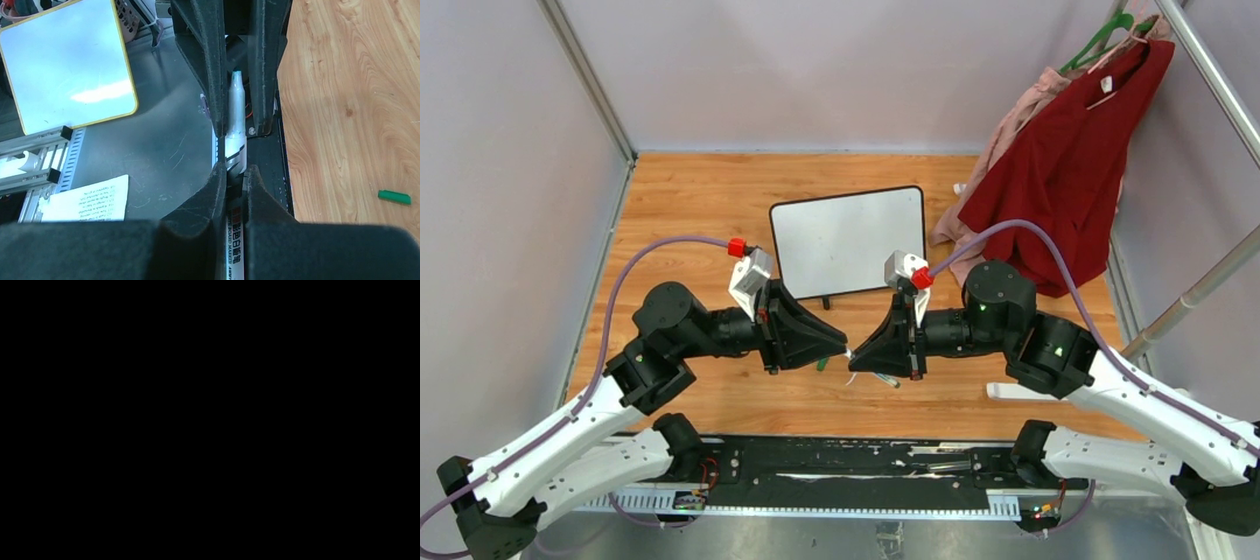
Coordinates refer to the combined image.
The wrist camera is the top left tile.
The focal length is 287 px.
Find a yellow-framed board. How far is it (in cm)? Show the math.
Location: (68, 62)
Endpoints: (52, 8), (86, 126)
Size in pixels = √((86 - 52)² + (126 - 8)²) = 123 px
Physical size ≈ 28.1 cm
Depth = focal length · physical size / size in pixels = 287 · 28.1 / 123 = 65.6 cm
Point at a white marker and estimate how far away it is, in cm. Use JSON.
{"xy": [236, 117], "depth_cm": 12.6}
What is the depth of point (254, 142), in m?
0.515
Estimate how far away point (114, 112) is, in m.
0.647
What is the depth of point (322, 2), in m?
0.631
